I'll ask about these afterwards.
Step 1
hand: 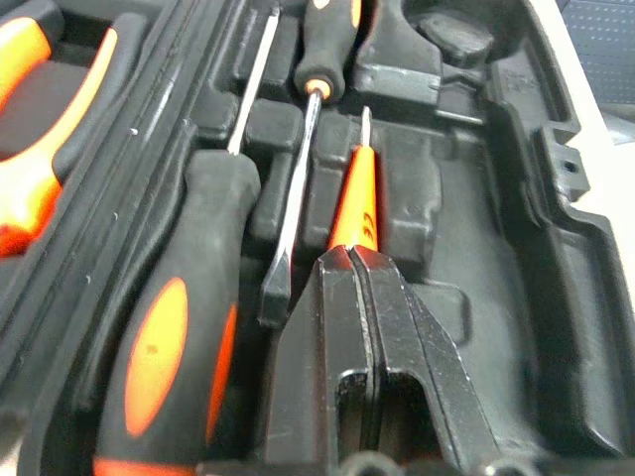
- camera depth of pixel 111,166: 108 millimeters.
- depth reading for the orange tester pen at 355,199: 120 millimeters.
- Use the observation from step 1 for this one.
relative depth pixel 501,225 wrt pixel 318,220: 24 millimeters.
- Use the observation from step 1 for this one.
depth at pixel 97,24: 153 millimeters.
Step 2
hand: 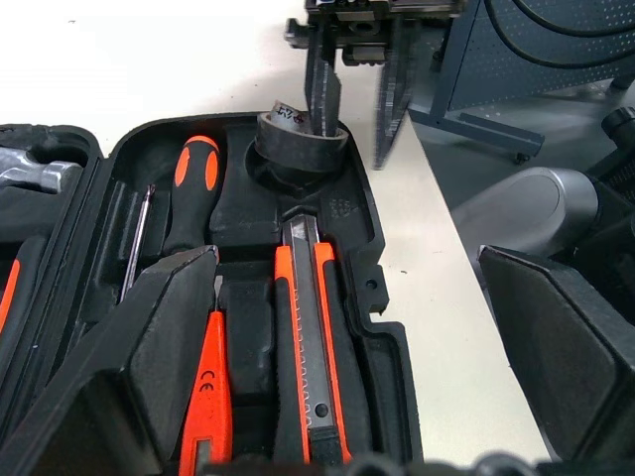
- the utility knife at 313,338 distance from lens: 162 millimeters.
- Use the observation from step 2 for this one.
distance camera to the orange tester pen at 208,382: 152 millimeters.
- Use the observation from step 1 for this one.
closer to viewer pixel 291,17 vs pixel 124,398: Pixel 124,398.
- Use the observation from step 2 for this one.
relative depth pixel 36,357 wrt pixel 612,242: -177 millimeters.
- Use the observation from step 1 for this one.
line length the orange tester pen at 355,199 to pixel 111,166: 70 millimeters.
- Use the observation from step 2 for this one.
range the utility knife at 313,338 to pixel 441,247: 93 millimeters.
